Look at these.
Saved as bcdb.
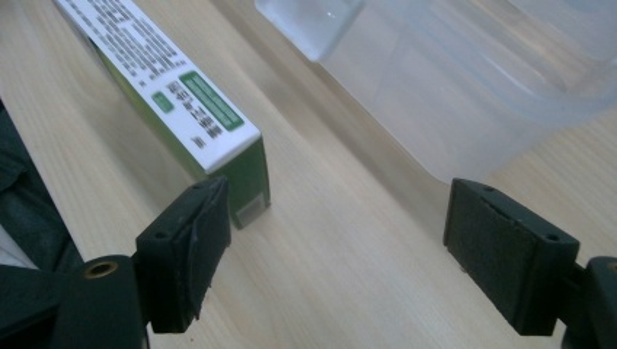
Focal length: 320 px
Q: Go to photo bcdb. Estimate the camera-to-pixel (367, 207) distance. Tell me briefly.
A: It's about 0.222 m away.
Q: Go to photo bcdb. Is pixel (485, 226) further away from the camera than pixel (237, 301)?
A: no
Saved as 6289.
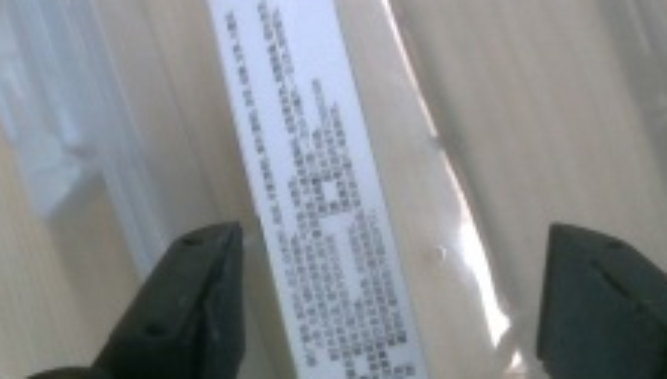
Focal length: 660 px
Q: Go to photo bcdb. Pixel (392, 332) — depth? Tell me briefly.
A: Roughly 0.191 m.
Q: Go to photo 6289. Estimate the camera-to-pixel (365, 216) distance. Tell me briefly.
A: Roughly 0.142 m.
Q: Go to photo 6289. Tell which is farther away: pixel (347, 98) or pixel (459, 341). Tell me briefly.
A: pixel (459, 341)
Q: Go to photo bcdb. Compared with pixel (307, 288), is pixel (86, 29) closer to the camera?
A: yes
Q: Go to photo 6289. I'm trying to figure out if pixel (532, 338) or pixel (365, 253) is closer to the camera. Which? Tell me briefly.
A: Pixel (365, 253) is closer to the camera.
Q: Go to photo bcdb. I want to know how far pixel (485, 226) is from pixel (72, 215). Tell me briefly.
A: Just about 0.230 m.
